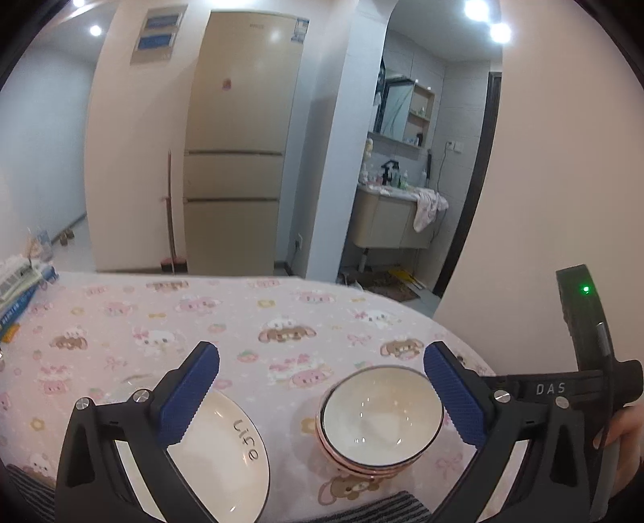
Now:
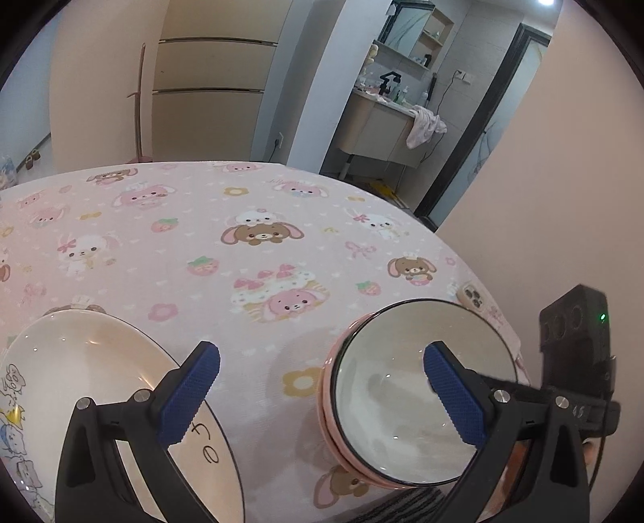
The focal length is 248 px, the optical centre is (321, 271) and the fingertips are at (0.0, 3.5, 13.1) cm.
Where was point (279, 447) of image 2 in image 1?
[297, 463]
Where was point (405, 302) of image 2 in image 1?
[379, 367]
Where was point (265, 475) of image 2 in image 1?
[286, 480]
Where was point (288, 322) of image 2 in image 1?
[305, 390]
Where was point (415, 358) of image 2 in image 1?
[389, 403]
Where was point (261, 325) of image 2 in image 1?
[287, 391]
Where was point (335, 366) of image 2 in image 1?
[325, 404]
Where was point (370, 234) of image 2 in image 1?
[367, 326]
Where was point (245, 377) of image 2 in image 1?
[277, 422]
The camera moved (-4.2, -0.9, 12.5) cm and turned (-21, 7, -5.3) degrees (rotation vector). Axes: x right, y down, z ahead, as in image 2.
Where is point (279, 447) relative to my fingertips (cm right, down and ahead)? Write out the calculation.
Same point in image 1: (297, 463)
Lens distortion: too large to triangulate
Depth ≈ 14.4 cm
Right of the camera ≈ -3.0 cm
Down from the camera ≈ 12.7 cm
Offset = (right, down, depth) − fingertips = (-3.0, 12.7, 14.4) − (0.0, 3.5, 13.1) = (-3.0, 9.2, 1.3) cm
Between the fingers? no
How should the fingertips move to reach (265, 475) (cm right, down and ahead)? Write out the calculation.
Same point in image 1: (286, 480)
Lens distortion: too large to triangulate
Depth ≈ 12.6 cm
Right of the camera ≈ -4.0 cm
Down from the camera ≈ 14.3 cm
Offset = (right, down, depth) − fingertips = (-4.0, 14.3, 12.6) − (0.0, 3.5, 13.1) = (-4.0, 10.8, -0.5) cm
Between the fingers? no
